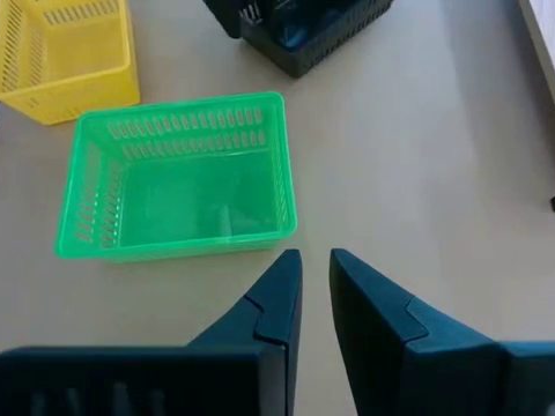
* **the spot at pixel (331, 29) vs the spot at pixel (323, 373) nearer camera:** The spot at pixel (323, 373).
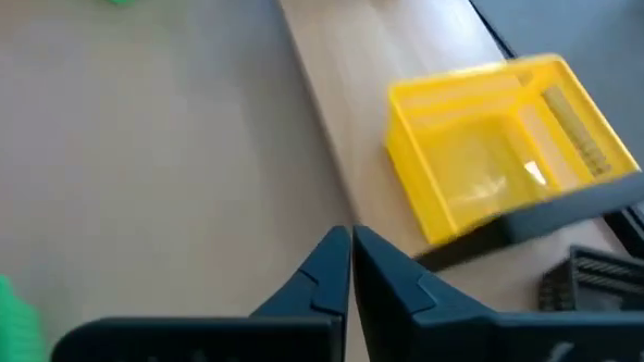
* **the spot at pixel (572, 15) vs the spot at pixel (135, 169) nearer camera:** The spot at pixel (135, 169).
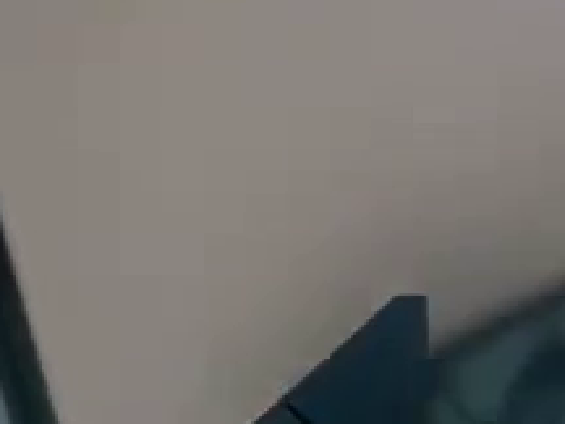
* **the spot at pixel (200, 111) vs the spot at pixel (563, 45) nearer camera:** The spot at pixel (563, 45).
